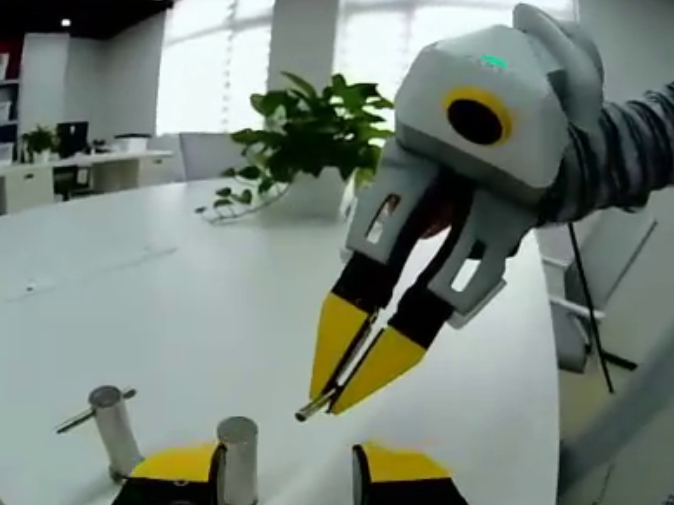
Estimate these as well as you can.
Query: camera to the point at <257, 52> distance pls
In centimeters, please. Number only.
Result: 299.0
Query: So how far is the point at <190, 106> from the point at <37, 280> (centimeters)? Number only.
Result: 370.8
Query: Is the point at <282, 455> at less than 40 centimetres from the camera? Return a boolean.
Result: True
Query: Checking: how far is the point at <37, 280> from my camera right now (centimeters)? Number only.
Result: 38.2
Query: Is the distance from the camera to the point at <273, 188> smaller than the distance from the camera to the point at <212, 344>? Return a boolean.
Result: False
